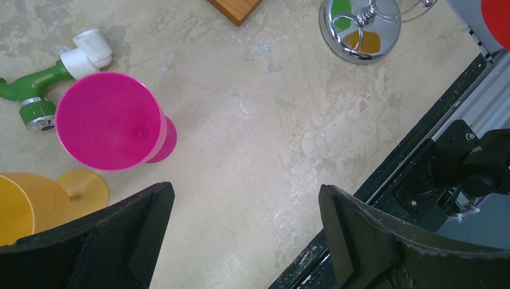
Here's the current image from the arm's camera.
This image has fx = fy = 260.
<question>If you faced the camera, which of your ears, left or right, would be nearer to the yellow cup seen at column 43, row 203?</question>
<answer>Right.</answer>
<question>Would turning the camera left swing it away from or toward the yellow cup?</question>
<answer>Toward.</answer>
